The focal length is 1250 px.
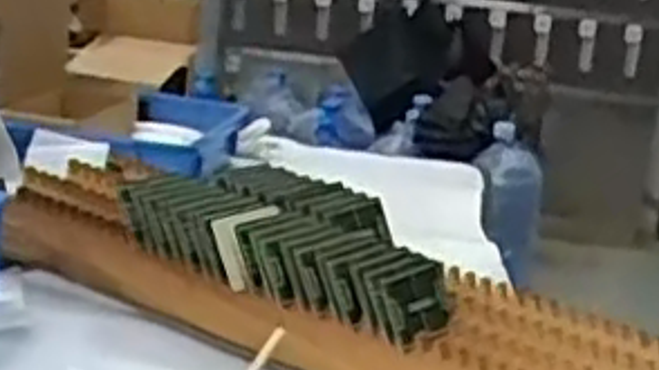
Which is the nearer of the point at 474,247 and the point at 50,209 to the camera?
the point at 50,209

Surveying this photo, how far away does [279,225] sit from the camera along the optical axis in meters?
0.918

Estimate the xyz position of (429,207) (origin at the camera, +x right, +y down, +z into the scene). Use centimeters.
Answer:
(10.6, 2.4, 133.7)

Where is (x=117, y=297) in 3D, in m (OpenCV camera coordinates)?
(-0.164, 0.087, 0.962)

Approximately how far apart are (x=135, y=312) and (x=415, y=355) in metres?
0.237

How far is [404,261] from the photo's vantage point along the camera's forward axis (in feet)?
2.849

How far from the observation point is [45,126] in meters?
1.239

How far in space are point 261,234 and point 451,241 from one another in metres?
0.467

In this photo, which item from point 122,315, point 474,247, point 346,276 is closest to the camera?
point 346,276

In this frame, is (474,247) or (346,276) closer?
(346,276)

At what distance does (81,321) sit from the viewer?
0.924 meters

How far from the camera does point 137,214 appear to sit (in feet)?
2.975

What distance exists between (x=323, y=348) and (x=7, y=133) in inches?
21.16

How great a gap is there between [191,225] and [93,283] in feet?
0.368

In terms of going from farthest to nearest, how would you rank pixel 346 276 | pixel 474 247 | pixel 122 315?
pixel 474 247
pixel 122 315
pixel 346 276

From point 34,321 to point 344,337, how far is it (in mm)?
232

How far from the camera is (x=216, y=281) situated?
0.884 m

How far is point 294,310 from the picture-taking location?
0.862m

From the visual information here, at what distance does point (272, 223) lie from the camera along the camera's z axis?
920mm

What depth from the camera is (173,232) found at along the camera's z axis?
906 mm

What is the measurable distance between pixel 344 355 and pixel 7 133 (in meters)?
0.547

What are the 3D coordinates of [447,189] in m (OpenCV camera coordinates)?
(0.129, 0.005, 1.383)

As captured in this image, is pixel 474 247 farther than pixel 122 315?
Yes
